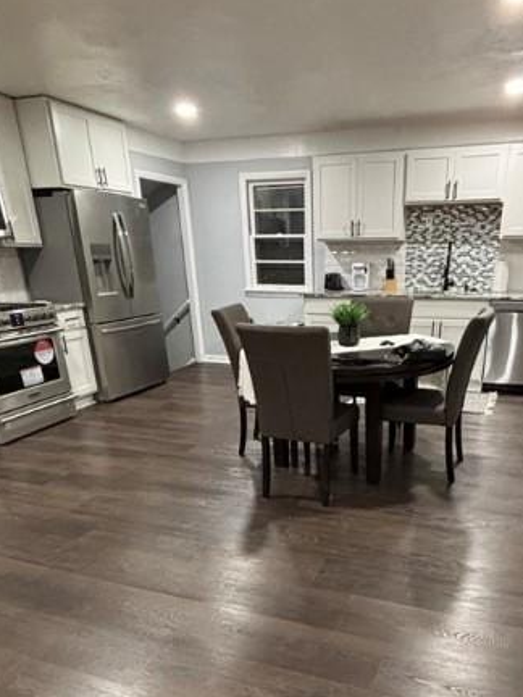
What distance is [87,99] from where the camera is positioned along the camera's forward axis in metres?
4.83

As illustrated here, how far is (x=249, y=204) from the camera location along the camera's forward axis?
6.28m

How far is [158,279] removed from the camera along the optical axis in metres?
6.59

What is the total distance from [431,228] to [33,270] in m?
3.92

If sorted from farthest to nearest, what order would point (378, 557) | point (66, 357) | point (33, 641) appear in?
point (66, 357), point (378, 557), point (33, 641)

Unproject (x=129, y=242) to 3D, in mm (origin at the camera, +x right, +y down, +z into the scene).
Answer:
(-1185, -907, 5258)

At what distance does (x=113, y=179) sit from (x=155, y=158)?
0.88m

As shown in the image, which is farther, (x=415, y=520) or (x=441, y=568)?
(x=415, y=520)

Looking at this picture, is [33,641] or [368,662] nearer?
[368,662]

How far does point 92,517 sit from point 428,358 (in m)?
2.07

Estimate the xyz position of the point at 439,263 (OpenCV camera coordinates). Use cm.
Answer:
(196, -86, 549)

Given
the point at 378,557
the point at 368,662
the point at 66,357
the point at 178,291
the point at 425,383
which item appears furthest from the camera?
the point at 178,291

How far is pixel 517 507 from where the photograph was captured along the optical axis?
2.51m

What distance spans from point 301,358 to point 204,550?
3.45 feet

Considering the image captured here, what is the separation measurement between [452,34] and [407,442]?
2436mm

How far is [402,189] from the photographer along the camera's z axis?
17.4 ft

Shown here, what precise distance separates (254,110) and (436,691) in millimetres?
4775

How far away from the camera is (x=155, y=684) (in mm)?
1546

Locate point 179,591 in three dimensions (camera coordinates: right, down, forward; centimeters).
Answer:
(-35, 105, 203)

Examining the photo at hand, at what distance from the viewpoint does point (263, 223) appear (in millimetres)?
6308

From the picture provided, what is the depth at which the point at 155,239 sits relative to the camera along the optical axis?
266 inches

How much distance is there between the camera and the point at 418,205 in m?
5.46

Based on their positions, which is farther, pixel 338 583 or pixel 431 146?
pixel 431 146
